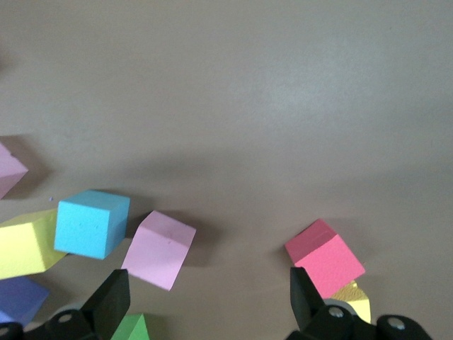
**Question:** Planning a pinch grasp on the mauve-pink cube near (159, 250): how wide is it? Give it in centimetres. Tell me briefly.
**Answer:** Measured across, the mauve-pink cube near (159, 250) comes to 6.3 cm.

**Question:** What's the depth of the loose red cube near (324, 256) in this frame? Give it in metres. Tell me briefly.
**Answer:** The depth of the loose red cube near (324, 256) is 0.310 m.

